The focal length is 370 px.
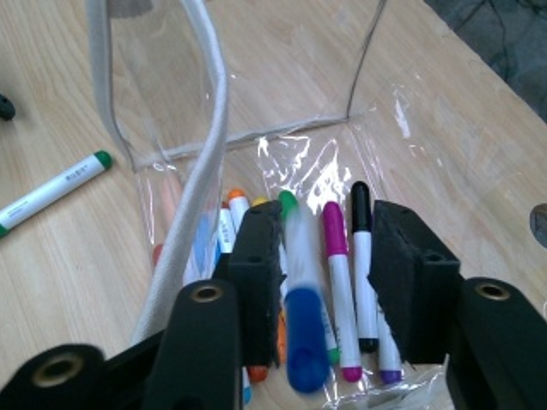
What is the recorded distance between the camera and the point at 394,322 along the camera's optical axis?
0.08m

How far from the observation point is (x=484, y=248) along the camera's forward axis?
1.010 feet

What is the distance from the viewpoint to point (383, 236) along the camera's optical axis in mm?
93

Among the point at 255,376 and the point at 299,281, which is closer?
the point at 255,376

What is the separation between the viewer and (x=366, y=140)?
0.34 m

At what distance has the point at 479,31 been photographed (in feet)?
4.36

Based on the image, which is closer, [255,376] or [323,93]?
[255,376]

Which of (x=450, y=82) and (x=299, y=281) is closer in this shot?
(x=299, y=281)

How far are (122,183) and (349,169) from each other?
0.632 ft

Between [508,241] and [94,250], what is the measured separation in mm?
341

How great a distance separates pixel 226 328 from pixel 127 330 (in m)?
0.23

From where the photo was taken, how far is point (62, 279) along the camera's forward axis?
27.7 centimetres

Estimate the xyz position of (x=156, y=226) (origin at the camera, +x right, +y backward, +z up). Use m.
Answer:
(-0.091, -0.297, -0.017)

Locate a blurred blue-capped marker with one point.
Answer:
(301, 328)

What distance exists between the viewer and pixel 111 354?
260 mm

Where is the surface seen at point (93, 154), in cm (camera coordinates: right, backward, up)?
(-15.0, -32.0, 4.2)

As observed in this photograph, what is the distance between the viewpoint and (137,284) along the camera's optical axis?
0.916ft

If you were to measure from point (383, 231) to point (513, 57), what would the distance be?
156.0 centimetres
